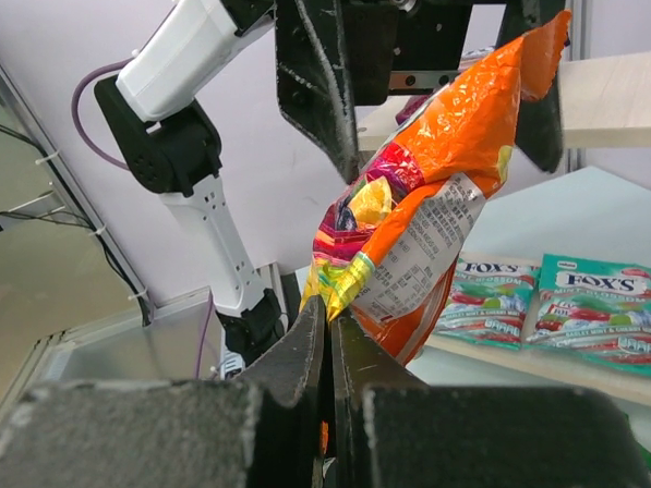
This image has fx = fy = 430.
Input: What's the distance from my viewpoint to point (406, 62)? [centimeters]
Output: ~23.7 cm.
Input: Find which of point (193, 316) and point (134, 117) lies farther from the camera.
Output: Point (193, 316).
Input: depth check: point (483, 100) beyond point (9, 191)?
Output: Nope.
Input: From the camera, how far is point (291, 255)? [centimeters]
Output: ~96.5 cm.
Input: Depth of point (141, 354) from the viewer? [centimeters]
Output: ~83.6 cm.
